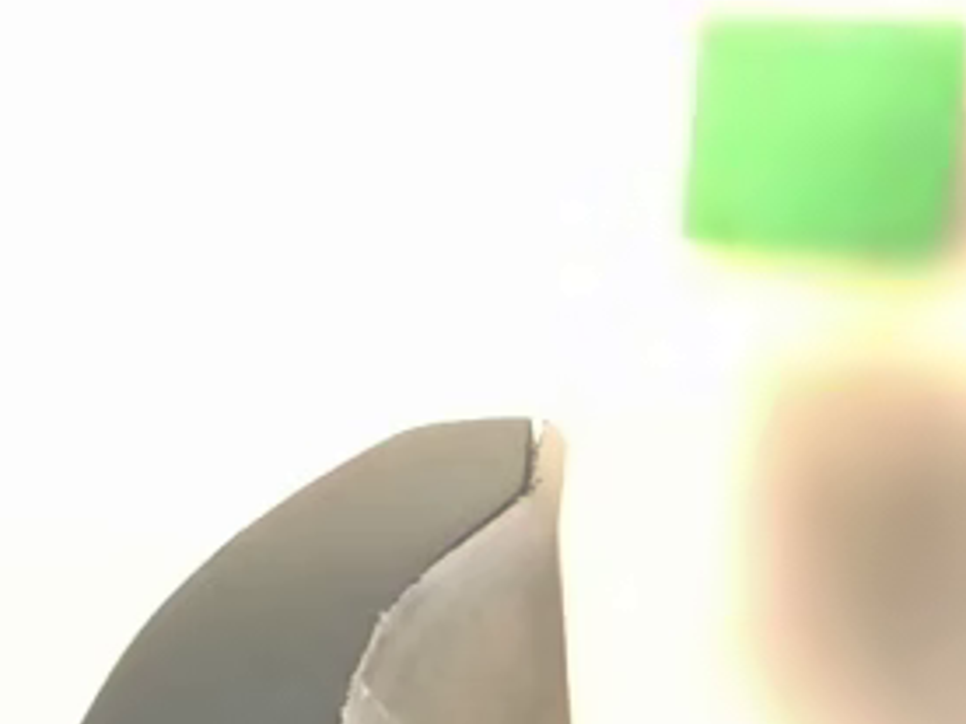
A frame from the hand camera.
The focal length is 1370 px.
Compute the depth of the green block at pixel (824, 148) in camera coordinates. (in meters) 0.221 m.
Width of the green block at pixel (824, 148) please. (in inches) 1.7 in.
